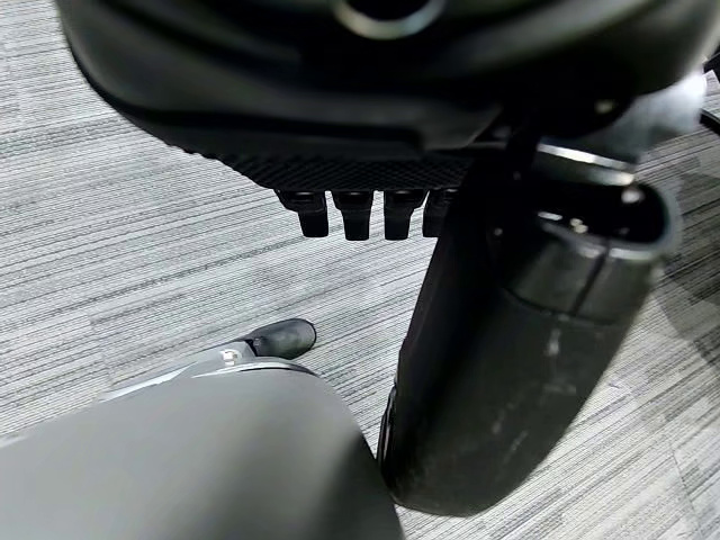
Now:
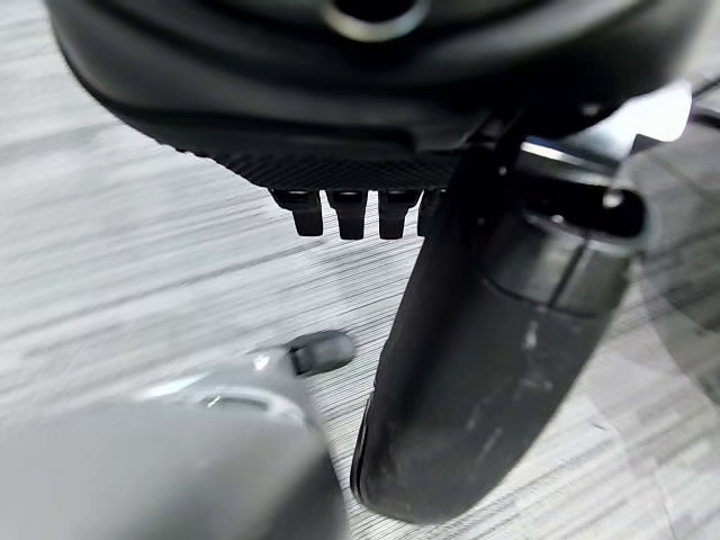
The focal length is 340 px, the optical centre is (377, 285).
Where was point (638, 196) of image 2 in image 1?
on the gripper
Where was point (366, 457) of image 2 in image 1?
on the gripper
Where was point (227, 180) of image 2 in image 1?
hidden
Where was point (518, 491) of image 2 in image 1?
hidden
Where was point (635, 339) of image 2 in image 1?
hidden
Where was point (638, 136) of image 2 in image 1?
on the gripper
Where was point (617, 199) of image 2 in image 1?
on the gripper
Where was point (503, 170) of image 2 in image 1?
on the gripper
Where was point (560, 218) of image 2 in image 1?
on the gripper
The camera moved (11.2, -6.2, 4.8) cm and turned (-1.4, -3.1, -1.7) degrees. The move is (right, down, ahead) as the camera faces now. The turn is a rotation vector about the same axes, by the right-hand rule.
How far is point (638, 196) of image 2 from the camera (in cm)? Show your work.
In image 1: it moves with the camera, so can't triangulate
Estimated depth ~ 5.0 cm
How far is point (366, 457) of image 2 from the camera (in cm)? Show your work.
In image 1: it moves with the camera, so can't triangulate
Estimated depth ~ 8.5 cm
